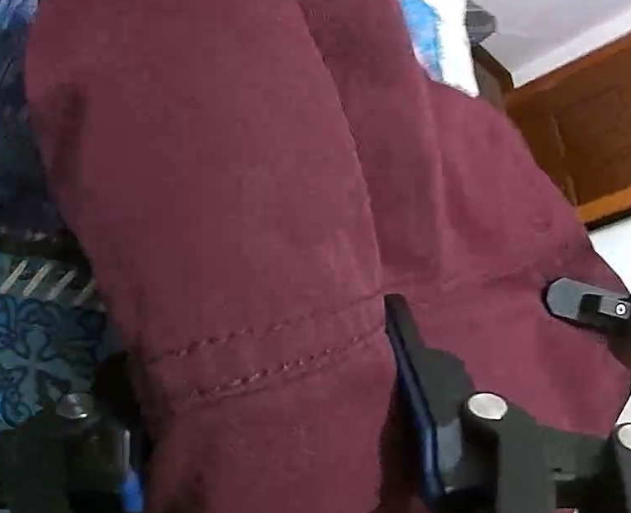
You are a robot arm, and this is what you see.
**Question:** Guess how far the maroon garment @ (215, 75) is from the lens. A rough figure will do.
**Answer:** 9 centimetres

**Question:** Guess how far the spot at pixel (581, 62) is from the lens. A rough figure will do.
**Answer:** 195 centimetres

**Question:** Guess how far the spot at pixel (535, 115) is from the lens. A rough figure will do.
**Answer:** 210 centimetres

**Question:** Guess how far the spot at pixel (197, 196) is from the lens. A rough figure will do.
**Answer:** 9 centimetres

